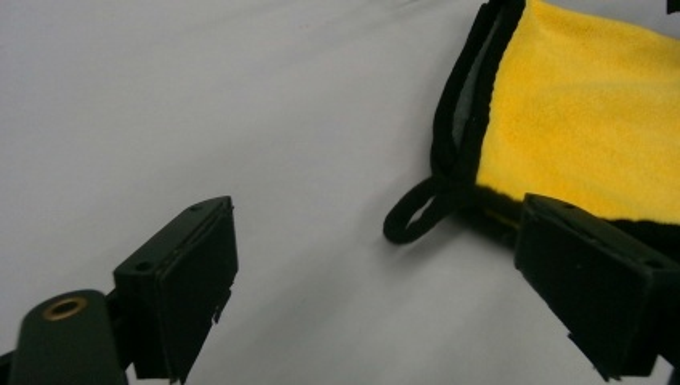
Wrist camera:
the cloth at (x=576, y=113) depth from viewpoint: 19.3 cm
depth to the surface at (x=514, y=188): 16.0 cm
the surface at (x=570, y=32) to the surface at (x=183, y=303) depth separation: 17.0 cm
shallower of the surface at (x=138, y=103) and the surface at (x=361, y=39): the surface at (x=138, y=103)
measured depth of the surface at (x=90, y=90): 19.9 cm
measured depth of the surface at (x=178, y=23): 24.0 cm
